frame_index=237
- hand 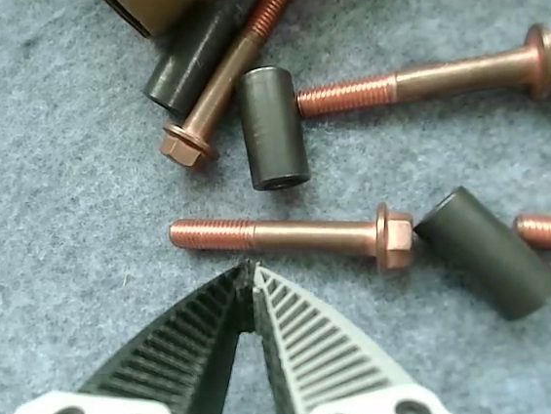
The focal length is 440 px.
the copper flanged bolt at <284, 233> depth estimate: 5 inches
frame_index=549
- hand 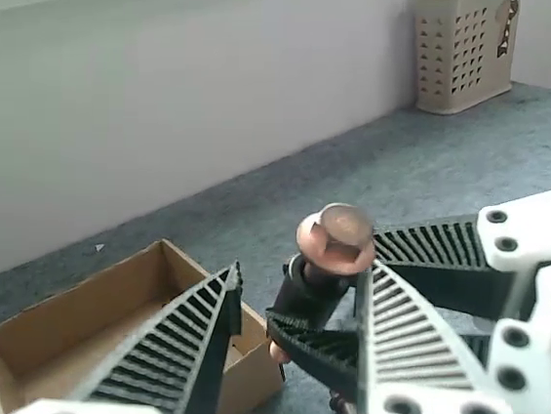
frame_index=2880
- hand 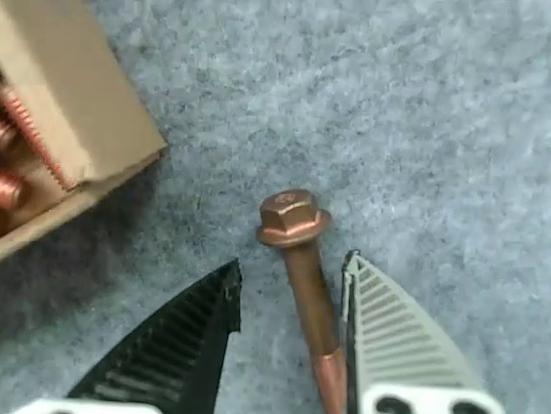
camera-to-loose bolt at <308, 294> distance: 5 inches
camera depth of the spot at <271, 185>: 5 inches
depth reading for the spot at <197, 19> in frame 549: 18 inches
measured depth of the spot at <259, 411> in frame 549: 10 inches
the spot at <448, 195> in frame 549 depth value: 16 inches
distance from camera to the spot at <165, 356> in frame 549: 4 inches
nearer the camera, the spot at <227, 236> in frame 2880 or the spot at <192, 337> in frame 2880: the spot at <192, 337> in frame 2880
